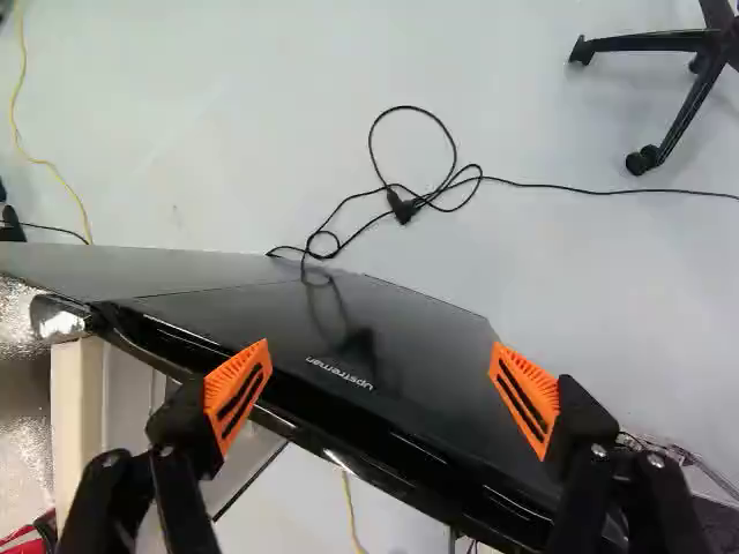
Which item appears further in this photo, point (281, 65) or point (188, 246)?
point (188, 246)

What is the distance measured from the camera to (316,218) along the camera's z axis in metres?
1.066

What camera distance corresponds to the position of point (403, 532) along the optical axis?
3.393 feet

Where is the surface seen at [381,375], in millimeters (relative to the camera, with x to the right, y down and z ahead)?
(1, 82, 260)

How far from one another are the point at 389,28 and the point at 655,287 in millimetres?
1210

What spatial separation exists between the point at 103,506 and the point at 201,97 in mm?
1547

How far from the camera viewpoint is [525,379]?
0.459 ft

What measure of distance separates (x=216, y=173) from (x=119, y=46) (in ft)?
2.891

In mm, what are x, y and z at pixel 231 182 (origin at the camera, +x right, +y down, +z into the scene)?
(-624, -442, 1150)

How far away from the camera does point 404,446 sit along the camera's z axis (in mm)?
190

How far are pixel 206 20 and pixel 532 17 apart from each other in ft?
4.203

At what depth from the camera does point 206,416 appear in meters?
0.115

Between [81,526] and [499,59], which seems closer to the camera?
[81,526]

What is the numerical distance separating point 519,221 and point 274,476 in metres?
1.382

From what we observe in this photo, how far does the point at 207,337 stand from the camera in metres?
0.244

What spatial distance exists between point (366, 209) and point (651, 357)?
3.365 ft

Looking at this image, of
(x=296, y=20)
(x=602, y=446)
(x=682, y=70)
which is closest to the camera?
(x=602, y=446)

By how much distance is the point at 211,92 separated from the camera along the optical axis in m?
1.142

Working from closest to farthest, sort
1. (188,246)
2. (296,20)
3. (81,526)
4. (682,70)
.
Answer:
(81,526), (682,70), (296,20), (188,246)

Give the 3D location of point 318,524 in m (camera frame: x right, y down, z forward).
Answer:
(-0.259, 0.974, 1.124)

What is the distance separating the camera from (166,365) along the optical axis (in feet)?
0.765

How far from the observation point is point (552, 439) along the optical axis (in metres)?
0.116

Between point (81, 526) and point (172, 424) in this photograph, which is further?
point (172, 424)
